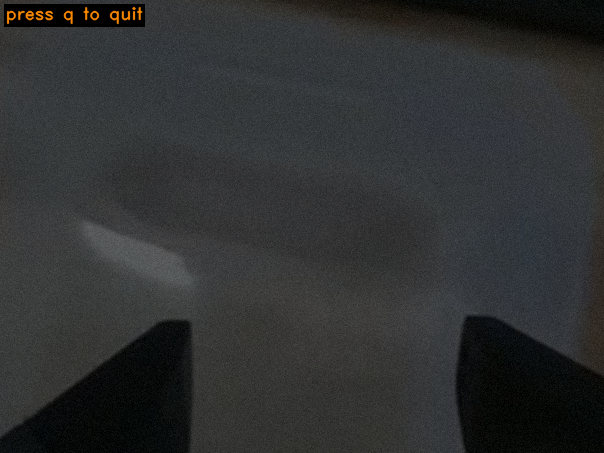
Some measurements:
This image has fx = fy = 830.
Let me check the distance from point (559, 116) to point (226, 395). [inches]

5.8

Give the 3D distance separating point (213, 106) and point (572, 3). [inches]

4.9

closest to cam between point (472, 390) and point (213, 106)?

point (472, 390)

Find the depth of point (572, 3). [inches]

11.2

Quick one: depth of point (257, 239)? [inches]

10.9

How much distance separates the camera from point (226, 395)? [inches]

10.6

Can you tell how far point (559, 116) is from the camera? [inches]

11.5

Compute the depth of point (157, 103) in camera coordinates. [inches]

11.1

